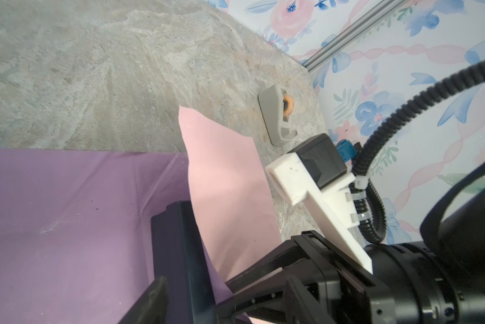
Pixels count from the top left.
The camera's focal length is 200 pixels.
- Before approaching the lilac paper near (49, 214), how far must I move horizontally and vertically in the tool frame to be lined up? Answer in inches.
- left 6.0 in, down 0.8 in
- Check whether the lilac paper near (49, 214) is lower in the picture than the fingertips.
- no
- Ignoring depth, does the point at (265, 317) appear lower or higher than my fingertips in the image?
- lower
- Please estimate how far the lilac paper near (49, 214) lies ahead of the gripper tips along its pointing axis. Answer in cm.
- 8.0 cm
